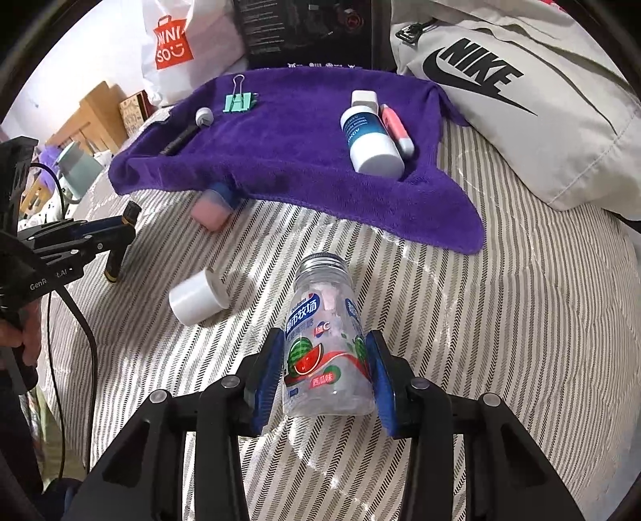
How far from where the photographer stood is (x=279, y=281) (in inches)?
6.21

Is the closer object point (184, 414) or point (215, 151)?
point (184, 414)

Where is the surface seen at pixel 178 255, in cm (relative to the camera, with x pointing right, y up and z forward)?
(-12.1, 1.4, 17.6)

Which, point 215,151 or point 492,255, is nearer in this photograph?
point 492,255

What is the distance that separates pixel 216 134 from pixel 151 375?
0.258 metres

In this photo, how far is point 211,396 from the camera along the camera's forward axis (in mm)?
66

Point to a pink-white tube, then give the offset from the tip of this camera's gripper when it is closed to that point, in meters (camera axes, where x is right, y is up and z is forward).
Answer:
(397, 128), offset (0.063, 0.165, 0.059)

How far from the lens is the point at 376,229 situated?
169 millimetres

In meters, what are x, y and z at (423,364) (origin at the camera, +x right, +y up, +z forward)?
(0.056, -0.053, 0.128)

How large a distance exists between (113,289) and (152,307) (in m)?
0.066

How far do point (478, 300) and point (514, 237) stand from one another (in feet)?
0.236

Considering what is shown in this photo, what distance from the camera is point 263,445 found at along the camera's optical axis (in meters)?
0.115

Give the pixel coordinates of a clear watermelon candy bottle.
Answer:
[327, 353]

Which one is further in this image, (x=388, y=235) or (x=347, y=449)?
(x=388, y=235)

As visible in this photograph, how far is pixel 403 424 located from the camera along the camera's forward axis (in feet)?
0.204

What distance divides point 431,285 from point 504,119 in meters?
0.181

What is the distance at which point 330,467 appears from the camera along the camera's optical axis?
0.349ft

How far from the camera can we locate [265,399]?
0.249 ft

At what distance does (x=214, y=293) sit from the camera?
0.135 m
